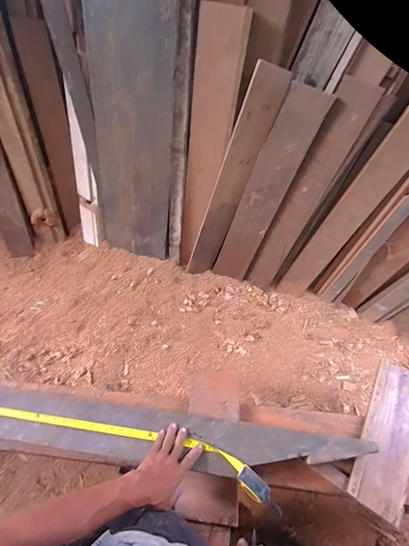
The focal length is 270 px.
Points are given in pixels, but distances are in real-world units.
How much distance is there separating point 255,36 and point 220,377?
946 millimetres

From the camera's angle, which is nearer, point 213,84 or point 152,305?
point 213,84

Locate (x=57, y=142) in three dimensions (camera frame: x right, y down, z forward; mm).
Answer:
(-605, -536, 1107)

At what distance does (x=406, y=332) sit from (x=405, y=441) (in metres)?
0.607

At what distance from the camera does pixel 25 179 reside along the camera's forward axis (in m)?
1.122

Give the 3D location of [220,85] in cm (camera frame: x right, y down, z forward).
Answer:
(4.6, -53.7, 77.5)

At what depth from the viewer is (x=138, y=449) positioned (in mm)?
645

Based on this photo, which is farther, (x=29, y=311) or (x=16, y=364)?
(x=29, y=311)

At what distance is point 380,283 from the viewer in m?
1.087

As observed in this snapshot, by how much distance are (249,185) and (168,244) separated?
0.427m

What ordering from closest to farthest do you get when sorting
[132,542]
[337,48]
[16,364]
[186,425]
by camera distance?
[132,542] → [186,425] → [337,48] → [16,364]

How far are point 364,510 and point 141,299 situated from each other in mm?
1186

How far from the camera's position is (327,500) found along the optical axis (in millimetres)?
1080

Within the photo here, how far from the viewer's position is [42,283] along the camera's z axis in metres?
1.251

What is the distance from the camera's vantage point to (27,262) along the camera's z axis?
134.9 centimetres

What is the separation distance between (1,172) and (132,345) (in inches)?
34.80

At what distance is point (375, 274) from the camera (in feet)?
3.492

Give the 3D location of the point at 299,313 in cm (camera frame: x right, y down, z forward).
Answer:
(40.4, 16.9, 114.2)

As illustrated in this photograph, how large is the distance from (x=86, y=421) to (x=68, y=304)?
0.611 metres

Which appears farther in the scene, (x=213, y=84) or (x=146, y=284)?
(x=146, y=284)

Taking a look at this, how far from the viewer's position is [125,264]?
47.87 inches

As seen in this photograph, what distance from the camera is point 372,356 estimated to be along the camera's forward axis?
1111 mm

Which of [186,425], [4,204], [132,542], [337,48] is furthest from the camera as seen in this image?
[4,204]
